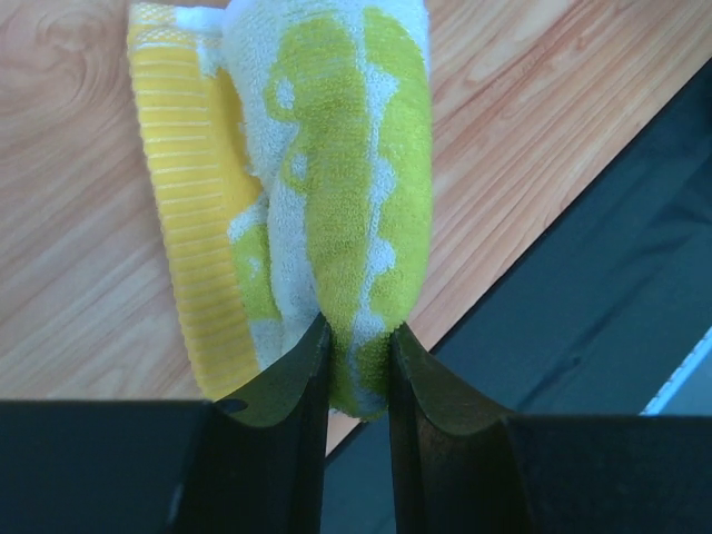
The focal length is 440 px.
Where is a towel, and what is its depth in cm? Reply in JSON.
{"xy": [285, 108], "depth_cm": 12.3}
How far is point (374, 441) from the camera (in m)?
0.180
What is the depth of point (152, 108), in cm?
12.8
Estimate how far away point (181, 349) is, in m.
0.151
